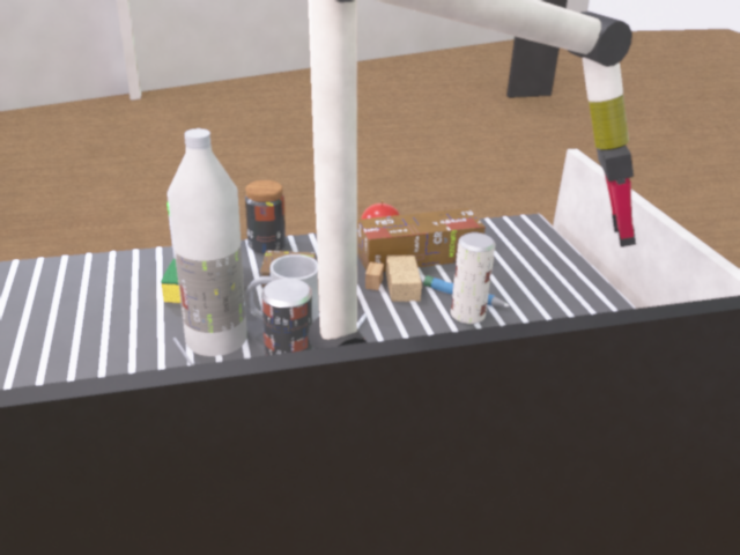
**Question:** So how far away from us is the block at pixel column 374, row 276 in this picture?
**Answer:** 115.6 cm

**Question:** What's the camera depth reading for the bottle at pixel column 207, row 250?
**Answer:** 91.7 cm

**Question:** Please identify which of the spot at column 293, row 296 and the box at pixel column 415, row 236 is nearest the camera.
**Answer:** the spot at column 293, row 296

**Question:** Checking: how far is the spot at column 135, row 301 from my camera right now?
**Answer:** 111.5 cm

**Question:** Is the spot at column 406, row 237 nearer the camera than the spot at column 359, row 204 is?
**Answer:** yes

